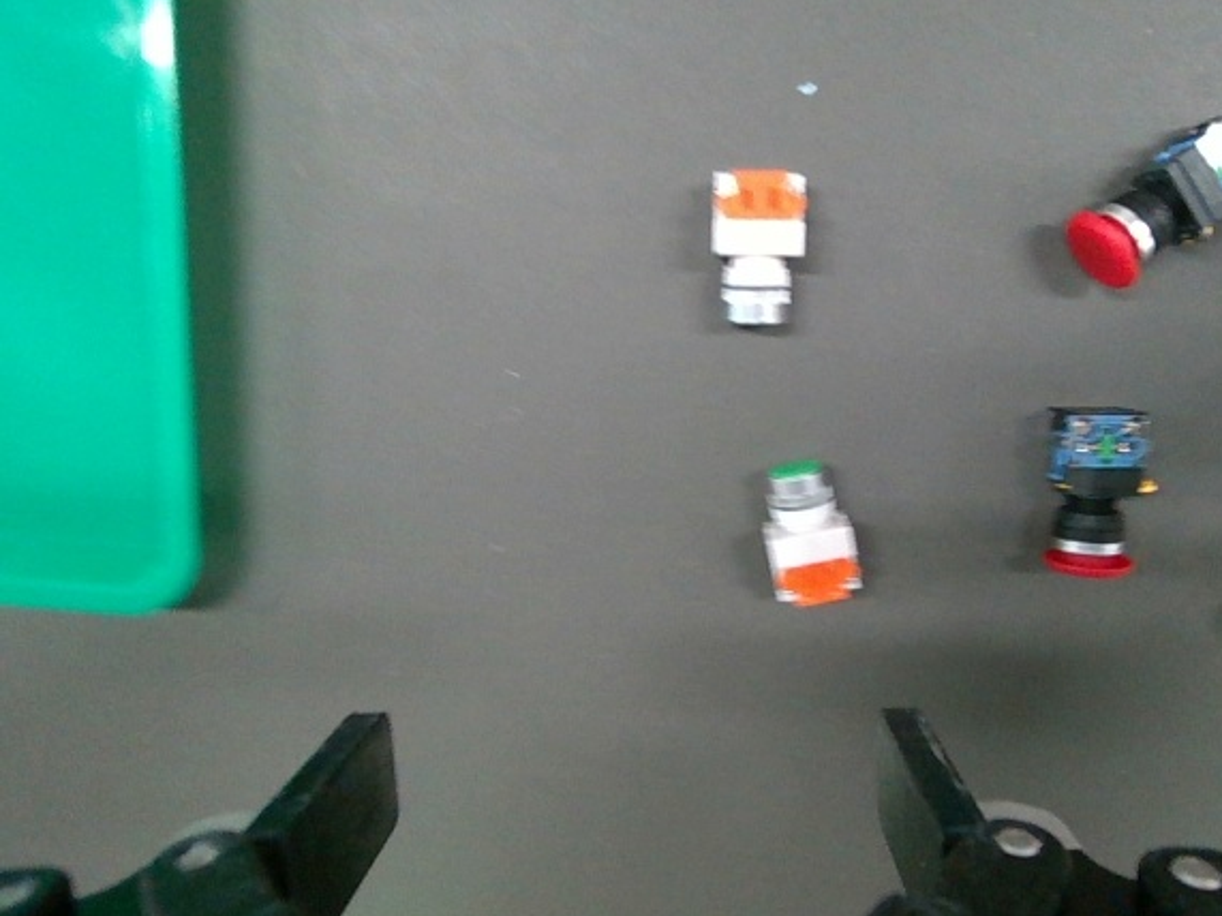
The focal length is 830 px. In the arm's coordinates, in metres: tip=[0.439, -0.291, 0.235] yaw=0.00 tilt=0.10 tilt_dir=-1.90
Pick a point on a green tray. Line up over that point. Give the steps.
Green tray: pixel (97, 444)
Spot straight below the gripper: (685, 492)
Error right in the picture ≈ -0.284 m
Error up in the picture ≈ 0.029 m
Picture right, in the arm's axes = (cos(yaw), sin(yaw)) = (cos(0.00), sin(0.00)) = (1.000, 0.000)
Picture up, in the arm's axes = (-sin(yaw), cos(yaw)) = (0.000, 1.000)
Move = error right × picture right + error up × picture up = -0.284 × (1.000, 0.000) + 0.029 × (0.000, 1.000) = (-0.284, 0.029) m
New position = tip + move = (0.439, -0.291) + (-0.284, 0.029) = (0.155, -0.262) m
Length of the move = √((-0.284)² + 0.029²) = 0.285 m
Lined up to begin with (within 0.02 m)? 0.285 ≥ 0.02, so no
